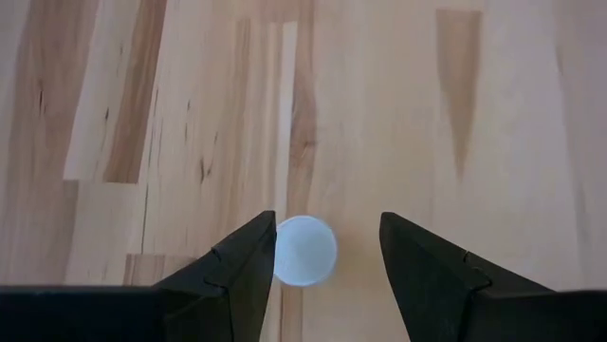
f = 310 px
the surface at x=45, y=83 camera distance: 7.5 inches.
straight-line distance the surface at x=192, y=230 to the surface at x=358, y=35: 6.4 inches.
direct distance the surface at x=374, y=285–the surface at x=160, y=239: 5.0 inches.
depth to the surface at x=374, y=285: 7.0 inches.
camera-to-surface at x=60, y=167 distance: 7.2 inches.
